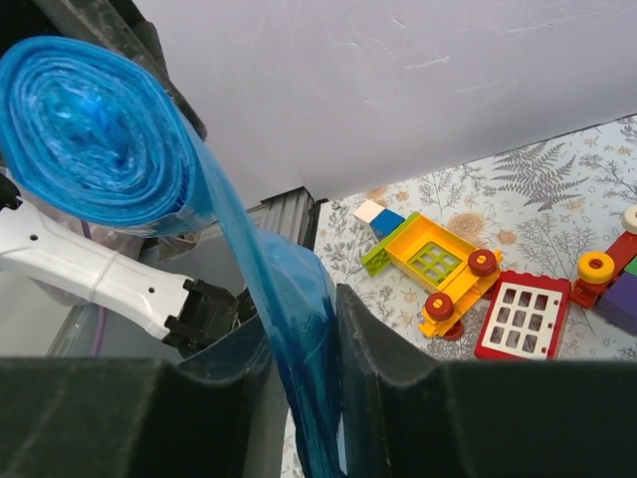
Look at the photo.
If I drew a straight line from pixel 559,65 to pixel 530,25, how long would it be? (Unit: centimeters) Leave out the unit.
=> 7.2
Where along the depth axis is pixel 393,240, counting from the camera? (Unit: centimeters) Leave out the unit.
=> 47.9
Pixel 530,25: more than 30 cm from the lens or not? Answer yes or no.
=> Yes
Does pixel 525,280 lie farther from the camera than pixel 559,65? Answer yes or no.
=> No
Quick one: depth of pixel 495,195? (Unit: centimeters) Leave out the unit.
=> 50.9
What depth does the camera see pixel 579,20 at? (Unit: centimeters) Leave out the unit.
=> 45.8
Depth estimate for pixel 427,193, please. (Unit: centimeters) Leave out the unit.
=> 56.9
